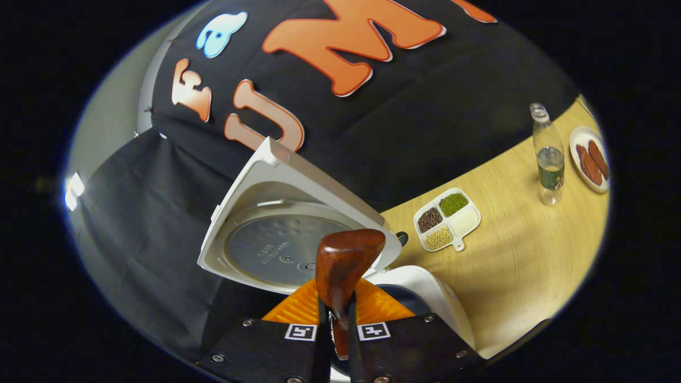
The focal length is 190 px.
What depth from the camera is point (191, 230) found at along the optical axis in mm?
612

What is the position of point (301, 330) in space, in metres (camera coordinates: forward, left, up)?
(0.060, 0.017, -0.072)

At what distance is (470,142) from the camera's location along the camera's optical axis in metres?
0.377

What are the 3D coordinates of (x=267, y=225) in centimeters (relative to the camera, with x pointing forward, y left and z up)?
(15.6, 6.6, -3.5)

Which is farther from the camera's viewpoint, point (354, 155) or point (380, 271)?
point (354, 155)

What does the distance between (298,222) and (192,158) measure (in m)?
0.882

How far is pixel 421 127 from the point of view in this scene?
39.7 cm

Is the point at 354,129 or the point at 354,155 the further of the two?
the point at 354,155

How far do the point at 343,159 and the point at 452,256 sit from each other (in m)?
0.418

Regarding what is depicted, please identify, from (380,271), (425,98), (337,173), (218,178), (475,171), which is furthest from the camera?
(218,178)

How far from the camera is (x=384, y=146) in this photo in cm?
47.2

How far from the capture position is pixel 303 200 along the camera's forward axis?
5.68 inches

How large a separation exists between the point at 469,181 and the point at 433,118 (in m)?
0.212

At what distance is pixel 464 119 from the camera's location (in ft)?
1.113

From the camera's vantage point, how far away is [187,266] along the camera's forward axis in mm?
533

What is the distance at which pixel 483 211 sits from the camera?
31.8 cm

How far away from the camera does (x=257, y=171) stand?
112mm

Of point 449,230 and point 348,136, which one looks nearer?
point 449,230

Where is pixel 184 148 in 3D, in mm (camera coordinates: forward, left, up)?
(632, 760, 244)

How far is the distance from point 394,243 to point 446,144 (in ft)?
1.242

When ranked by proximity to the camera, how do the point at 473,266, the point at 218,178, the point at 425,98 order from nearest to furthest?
the point at 473,266 → the point at 425,98 → the point at 218,178

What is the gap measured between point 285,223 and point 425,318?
137 mm

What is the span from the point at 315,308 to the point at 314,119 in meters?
0.472
